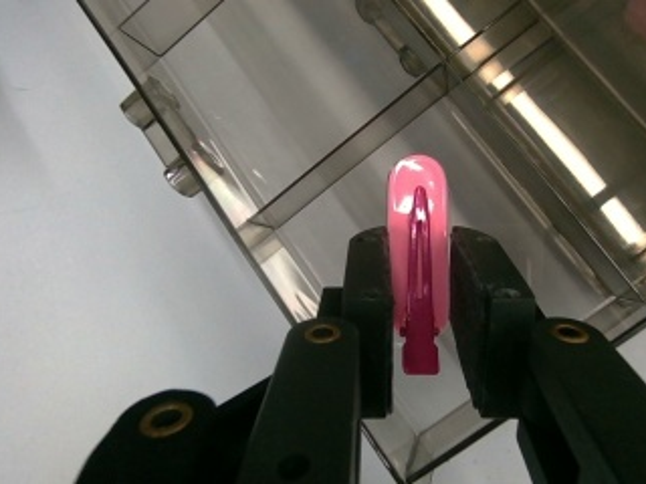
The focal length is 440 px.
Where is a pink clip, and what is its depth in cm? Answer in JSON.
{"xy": [416, 178], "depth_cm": 9.4}
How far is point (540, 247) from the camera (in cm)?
15.0
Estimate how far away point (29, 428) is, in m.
0.165
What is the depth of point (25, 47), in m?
0.187
